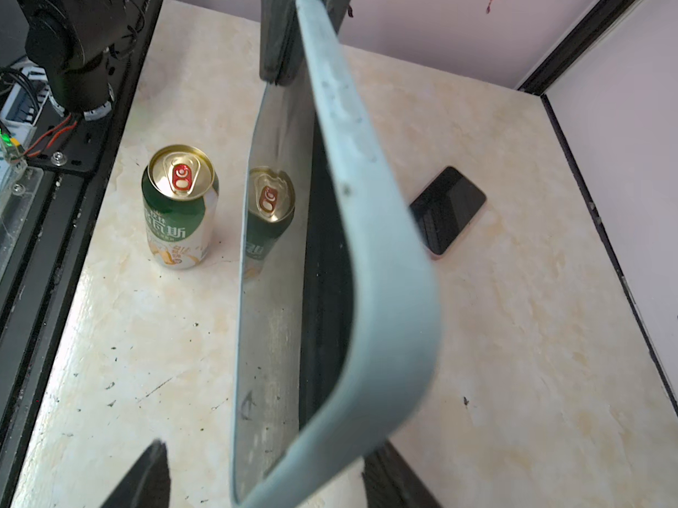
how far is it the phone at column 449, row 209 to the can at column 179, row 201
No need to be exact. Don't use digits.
Thirty-eight centimetres.

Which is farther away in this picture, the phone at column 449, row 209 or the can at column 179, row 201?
The phone.

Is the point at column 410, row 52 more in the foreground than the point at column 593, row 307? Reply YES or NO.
NO.

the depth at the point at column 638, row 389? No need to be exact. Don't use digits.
Fifty-three centimetres.

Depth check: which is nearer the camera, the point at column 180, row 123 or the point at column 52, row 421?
The point at column 52, row 421.

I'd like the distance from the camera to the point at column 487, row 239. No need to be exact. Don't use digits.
Fifty-six centimetres.

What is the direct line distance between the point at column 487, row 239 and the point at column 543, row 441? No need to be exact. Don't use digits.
Twenty-three centimetres.

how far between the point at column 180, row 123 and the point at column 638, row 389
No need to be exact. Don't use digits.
Sixty-five centimetres.

